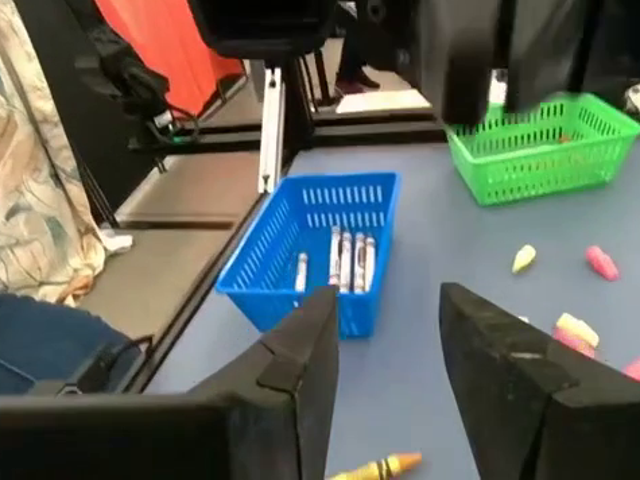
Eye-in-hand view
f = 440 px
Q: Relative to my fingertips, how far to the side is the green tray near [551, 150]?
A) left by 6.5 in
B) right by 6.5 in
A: B
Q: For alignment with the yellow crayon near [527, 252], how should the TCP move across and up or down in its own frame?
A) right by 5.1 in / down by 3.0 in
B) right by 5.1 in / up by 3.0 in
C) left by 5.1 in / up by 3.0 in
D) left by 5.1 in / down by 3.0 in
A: A
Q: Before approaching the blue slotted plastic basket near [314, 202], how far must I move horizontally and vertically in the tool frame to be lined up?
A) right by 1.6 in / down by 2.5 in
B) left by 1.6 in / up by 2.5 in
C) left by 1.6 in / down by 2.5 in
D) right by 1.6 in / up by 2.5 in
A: C
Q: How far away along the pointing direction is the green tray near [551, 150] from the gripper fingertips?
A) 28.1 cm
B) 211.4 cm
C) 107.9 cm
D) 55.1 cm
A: A
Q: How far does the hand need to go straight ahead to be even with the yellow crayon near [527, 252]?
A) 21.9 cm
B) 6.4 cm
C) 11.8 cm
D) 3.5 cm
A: A
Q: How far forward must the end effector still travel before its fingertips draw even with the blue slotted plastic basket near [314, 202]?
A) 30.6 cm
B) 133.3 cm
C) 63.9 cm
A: A
